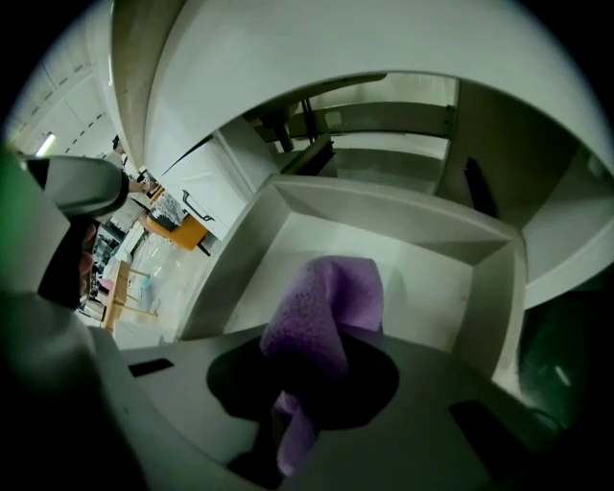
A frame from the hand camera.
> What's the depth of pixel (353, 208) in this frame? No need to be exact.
0.13 m
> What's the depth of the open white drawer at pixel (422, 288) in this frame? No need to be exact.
0.11 m
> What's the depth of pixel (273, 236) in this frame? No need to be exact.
0.19 m
